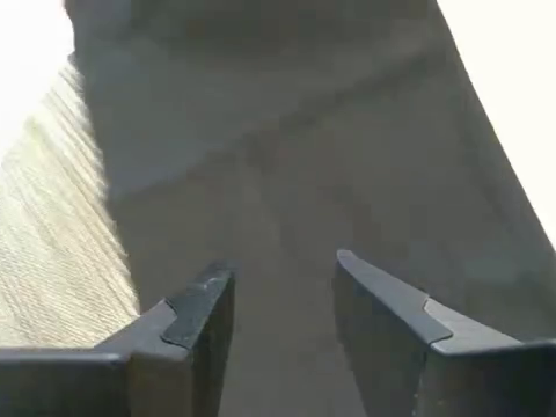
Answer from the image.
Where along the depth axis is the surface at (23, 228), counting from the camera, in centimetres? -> Approximately 30.1cm.
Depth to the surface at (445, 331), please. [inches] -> Approximately 2.5in.
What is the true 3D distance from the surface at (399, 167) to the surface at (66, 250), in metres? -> Approximately 0.246m.
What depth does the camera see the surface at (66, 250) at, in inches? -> Approximately 11.1in.
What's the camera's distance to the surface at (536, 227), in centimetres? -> Approximately 17.9cm.
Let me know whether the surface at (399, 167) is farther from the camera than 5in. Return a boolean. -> True
